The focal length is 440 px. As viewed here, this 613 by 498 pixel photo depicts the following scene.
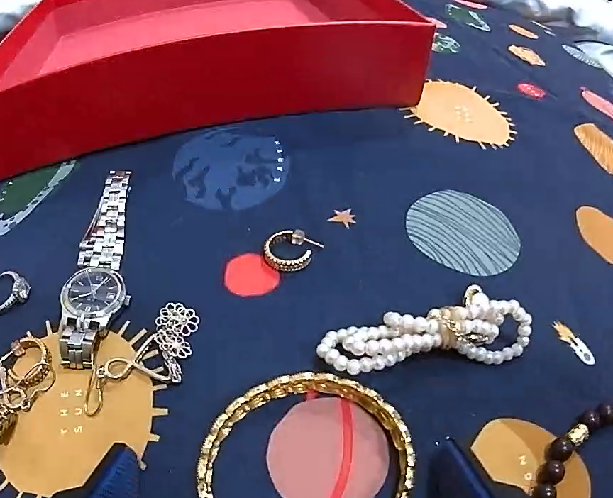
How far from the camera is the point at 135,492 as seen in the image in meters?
0.097

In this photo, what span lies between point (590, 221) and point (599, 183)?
0.042 m

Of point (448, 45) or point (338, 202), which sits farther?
point (448, 45)

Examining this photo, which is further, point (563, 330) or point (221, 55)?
point (221, 55)

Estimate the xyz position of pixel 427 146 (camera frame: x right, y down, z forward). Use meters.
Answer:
(0.059, -0.052, 0.206)

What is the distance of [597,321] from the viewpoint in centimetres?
14.4

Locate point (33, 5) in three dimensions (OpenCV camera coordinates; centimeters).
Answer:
(-27.3, -27.1, 33.9)

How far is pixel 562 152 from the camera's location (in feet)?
0.719

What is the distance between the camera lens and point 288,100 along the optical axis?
20.8 centimetres

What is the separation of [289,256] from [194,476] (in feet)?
0.272

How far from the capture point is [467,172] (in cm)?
19.6

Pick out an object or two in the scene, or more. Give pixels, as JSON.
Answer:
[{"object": "gold bangle", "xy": [305, 472]}]

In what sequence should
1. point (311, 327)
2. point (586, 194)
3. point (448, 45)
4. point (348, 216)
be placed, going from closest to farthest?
point (311, 327), point (348, 216), point (586, 194), point (448, 45)

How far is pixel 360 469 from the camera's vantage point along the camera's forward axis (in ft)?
0.356

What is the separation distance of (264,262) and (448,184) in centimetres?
9.2

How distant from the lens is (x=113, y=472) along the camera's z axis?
8.6 centimetres

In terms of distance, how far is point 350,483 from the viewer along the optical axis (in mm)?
106

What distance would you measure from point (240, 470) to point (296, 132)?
0.154m
